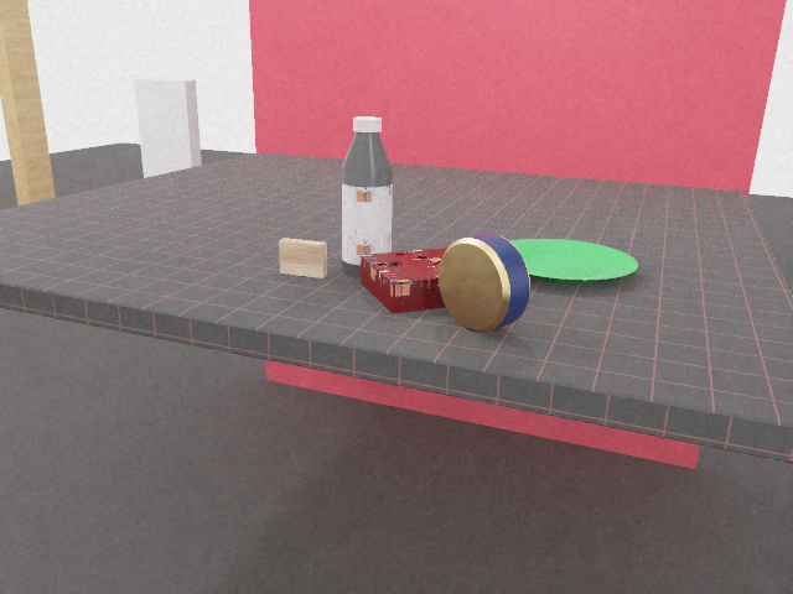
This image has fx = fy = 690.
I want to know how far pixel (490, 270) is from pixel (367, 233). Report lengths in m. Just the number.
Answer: 0.198
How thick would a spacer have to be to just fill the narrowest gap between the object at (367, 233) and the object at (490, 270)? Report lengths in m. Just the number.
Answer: 0.126
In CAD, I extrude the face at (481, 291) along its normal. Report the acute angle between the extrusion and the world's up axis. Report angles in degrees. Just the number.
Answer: 90
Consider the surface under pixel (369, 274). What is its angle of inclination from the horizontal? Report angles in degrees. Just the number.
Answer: 89
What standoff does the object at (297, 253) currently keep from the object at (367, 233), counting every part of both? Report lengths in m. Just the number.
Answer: 0.020
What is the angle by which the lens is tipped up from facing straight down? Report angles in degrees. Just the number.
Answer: 70
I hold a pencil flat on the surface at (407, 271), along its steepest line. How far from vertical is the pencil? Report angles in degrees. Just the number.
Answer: 89
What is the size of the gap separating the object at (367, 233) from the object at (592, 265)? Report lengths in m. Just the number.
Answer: 0.113
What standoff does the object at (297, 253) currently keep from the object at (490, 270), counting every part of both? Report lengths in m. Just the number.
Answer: 0.160
